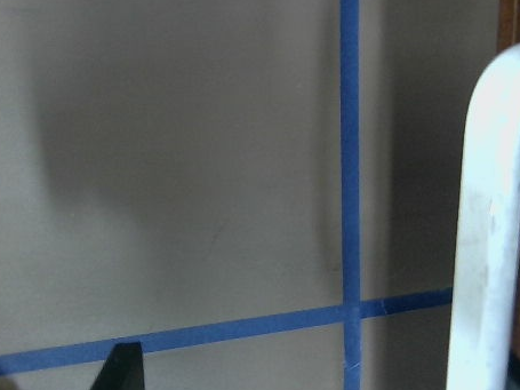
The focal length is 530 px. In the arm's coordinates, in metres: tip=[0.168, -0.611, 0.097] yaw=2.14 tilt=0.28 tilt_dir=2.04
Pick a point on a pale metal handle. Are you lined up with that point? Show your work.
Pale metal handle: at (493, 228)
Going straight down, the gripper lands at: (229, 252)
Gap right in the picture ≈ 0.042 m
Gap up in the picture ≈ 0.042 m
Picture right, in the arm's axes = (cos(yaw), sin(yaw)) = (cos(2.14), sin(2.14)) = (-0.539, 0.842)
Picture up, in the arm's axes = (-sin(yaw), cos(yaw)) = (-0.842, -0.539)
Move = gap right × picture right + gap up × picture up = 0.042 × (-0.539, 0.842) + 0.042 × (-0.842, -0.539) = (-0.058, 0.013) m
Target = tip + move = (0.168, -0.611) + (-0.058, 0.013) = (0.110, -0.598) m
Length of the move = √((-0.058)² + 0.013²) = 0.059 m
Lined up (within 0.02 m)? 0.059 ≥ 0.02, so no
